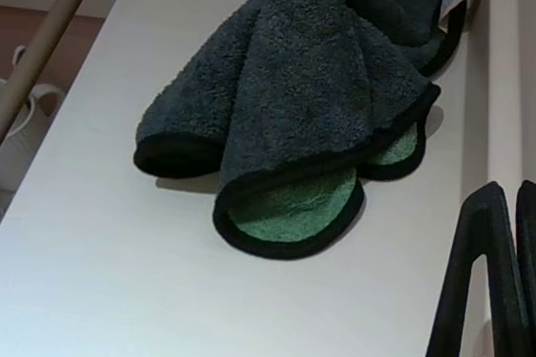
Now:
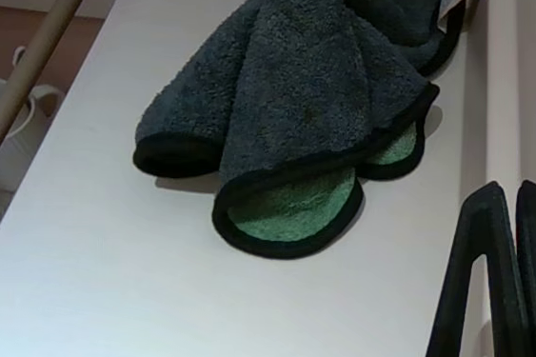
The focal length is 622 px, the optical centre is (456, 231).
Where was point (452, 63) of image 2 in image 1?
[453, 63]
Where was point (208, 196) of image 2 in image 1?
[208, 197]
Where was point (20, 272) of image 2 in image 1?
[20, 273]
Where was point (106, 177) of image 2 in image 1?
[106, 177]
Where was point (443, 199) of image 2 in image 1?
[443, 199]
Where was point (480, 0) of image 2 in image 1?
[481, 0]
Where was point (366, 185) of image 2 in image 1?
[367, 185]
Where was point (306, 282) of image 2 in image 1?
[306, 282]
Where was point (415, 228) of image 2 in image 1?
[416, 228]
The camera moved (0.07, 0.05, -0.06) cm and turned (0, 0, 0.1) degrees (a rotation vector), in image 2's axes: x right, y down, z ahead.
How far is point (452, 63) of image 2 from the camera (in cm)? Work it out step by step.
Match in image 1: (453, 63)
Lens distortion: small
Corrected for the turn = (453, 63) rotated by (0, 0, -0.1) degrees = (453, 63)
Parallax in x = 453 - 452 = 1 px, too small to triangulate
Estimated depth ≈ 39.8 cm
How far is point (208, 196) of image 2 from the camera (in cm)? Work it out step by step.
Match in image 1: (208, 197)
Lens distortion: small
Corrected for the turn = (208, 197) rotated by (0, 0, -0.1) degrees = (208, 197)
Parallax in y = 197 - 196 = 1 px, too small to triangulate
Estimated depth ≈ 32.9 cm
